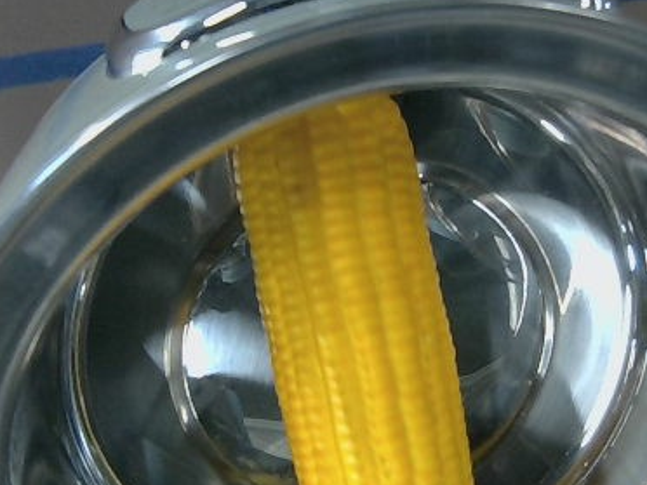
From the viewpoint of this photo, the spot at (440, 21) is 151 millimeters away.
With the spot at (51, 230) set to zero depth, the spot at (348, 185) sits at 42 millimeters.
The depth of the spot at (122, 174) is 153 millimeters.
The 3D distance between the spot at (348, 185) and the spot at (51, 230) comes to 71 millimeters.
The camera's distance to the spot at (553, 225) comes out to 267 millimeters.
The actual distance between the spot at (553, 225) and the spot at (122, 174) is close to 162 millimeters.
The estimated depth of the spot at (7, 249) from the camera is 150 millimeters.
Relative to the camera, the spot at (352, 159) sits at a depth of 192 millimeters.
